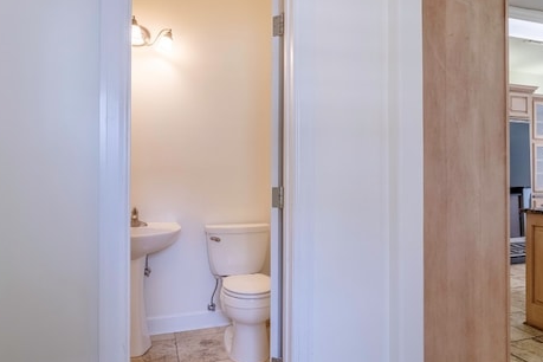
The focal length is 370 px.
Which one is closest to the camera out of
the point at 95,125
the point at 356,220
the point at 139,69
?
the point at 95,125

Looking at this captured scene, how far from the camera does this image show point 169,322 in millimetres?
2729

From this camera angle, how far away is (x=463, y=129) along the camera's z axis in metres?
1.72

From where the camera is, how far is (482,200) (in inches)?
69.5

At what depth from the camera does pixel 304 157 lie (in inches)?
58.9

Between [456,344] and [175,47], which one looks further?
[175,47]

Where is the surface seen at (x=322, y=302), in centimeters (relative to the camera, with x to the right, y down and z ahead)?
(21, 50, 153)

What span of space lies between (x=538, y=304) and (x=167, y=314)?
2.76 meters

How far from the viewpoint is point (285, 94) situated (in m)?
1.55

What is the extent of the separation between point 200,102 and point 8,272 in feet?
5.83

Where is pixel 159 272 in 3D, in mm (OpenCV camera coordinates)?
(-799, 652, 2709)

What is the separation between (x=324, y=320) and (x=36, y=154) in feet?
4.03

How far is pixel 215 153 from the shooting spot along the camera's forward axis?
2818 millimetres

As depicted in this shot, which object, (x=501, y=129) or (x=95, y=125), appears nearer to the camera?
(x=95, y=125)

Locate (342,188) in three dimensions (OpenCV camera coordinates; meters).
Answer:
(0.30, 0.03, 1.55)

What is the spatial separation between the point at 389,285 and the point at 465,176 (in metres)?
0.63

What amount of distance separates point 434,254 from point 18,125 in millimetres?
1703

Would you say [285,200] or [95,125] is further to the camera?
[285,200]

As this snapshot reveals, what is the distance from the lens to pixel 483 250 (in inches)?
69.7

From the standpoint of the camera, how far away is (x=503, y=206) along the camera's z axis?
1.81 meters

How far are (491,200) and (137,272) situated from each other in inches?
80.7

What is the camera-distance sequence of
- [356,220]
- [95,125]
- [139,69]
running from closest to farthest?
[95,125] → [356,220] → [139,69]

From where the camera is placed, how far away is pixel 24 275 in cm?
126
